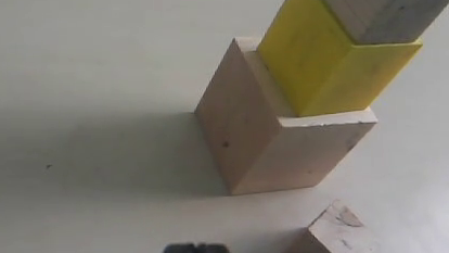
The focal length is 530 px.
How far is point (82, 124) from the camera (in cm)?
36.7
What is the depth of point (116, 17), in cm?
44.9
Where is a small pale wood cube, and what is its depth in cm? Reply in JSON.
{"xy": [333, 248], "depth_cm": 32.9}
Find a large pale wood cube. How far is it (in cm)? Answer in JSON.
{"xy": [266, 149], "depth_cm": 33.5}
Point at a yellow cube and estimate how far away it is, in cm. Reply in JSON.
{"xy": [325, 74], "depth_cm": 30.5}
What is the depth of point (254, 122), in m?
0.344
